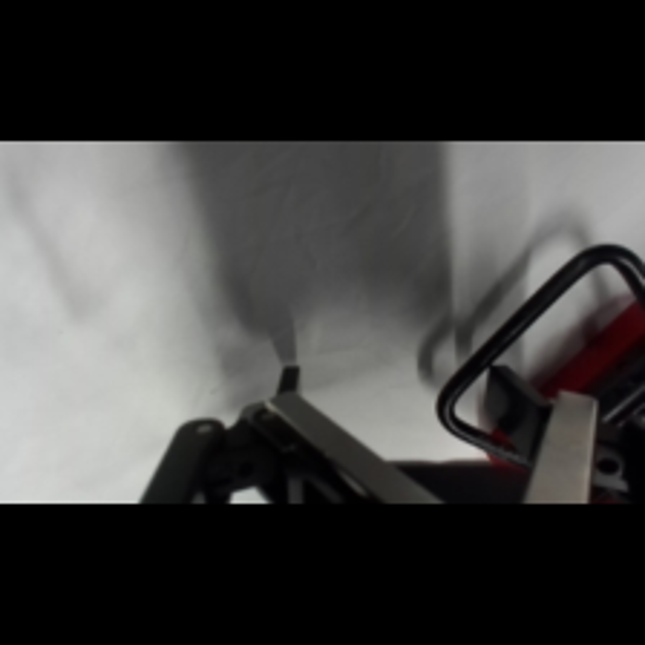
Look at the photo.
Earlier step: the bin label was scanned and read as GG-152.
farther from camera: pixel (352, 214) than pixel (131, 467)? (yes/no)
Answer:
no
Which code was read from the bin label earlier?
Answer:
The bin label was read as GG-152.
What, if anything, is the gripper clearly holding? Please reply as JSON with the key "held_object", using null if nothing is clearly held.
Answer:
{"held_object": null}
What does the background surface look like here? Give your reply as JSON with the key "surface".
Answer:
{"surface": "pale, whitish-grey surface with shadows on it"}
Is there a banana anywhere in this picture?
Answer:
No, there isn't.
